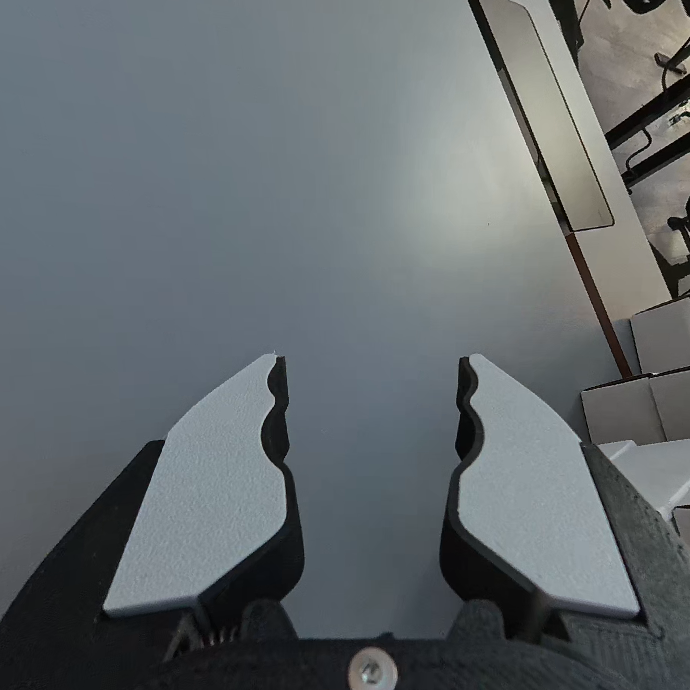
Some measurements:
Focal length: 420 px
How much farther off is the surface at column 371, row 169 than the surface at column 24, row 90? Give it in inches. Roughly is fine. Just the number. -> 4
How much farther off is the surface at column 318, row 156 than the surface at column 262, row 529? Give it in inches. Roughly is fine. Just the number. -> 8
